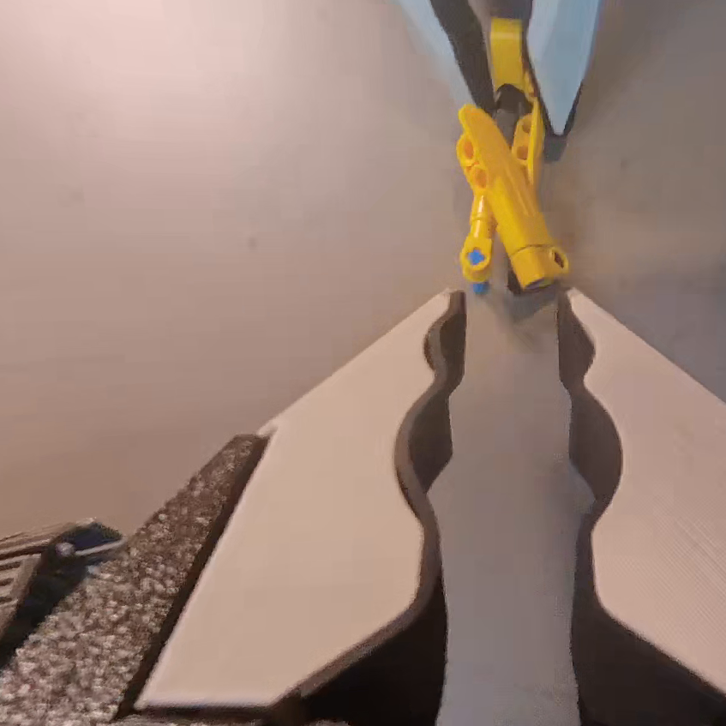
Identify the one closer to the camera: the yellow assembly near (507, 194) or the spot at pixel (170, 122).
the yellow assembly near (507, 194)
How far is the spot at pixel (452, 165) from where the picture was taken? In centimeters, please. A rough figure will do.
19 cm
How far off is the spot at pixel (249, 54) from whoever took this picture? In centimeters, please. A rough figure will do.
22 cm
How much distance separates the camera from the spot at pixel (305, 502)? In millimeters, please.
88 mm
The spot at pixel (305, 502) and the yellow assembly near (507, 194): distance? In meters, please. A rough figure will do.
0.10 m
